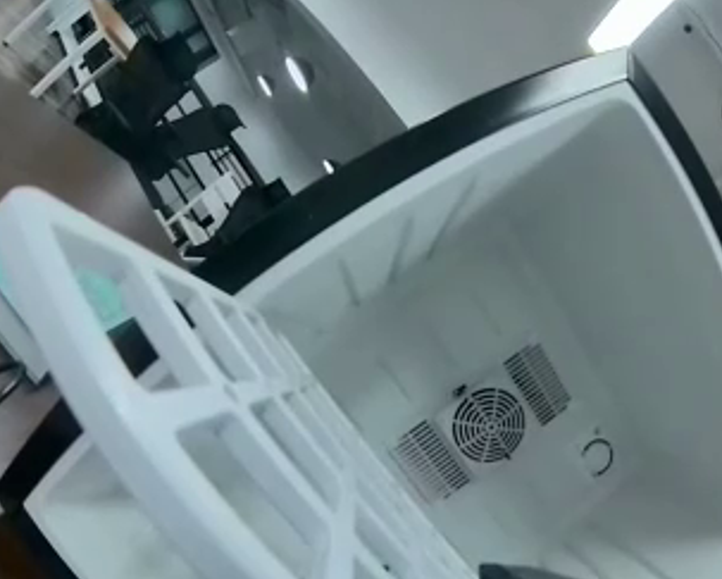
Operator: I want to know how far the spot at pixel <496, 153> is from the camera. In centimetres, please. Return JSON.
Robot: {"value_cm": 16.6}
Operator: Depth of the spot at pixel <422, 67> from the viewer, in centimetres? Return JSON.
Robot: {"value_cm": 283.1}
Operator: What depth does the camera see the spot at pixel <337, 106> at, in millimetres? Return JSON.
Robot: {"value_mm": 3723}
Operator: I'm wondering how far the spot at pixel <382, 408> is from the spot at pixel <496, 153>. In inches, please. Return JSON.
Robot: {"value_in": 10.2}
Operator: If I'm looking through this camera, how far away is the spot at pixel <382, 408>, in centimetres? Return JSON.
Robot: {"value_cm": 34.2}
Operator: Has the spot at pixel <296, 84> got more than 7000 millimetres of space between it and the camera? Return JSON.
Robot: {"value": false}
